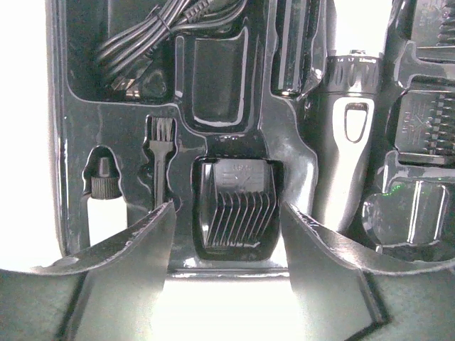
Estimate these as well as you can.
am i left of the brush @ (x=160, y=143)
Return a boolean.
False
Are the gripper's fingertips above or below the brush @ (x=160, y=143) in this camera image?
Below
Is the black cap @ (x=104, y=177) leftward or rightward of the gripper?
left
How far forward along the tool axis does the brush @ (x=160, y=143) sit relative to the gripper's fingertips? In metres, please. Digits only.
0.025
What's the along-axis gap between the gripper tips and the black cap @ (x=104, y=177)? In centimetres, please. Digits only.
1.2
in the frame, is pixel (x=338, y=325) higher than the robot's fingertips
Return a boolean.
False
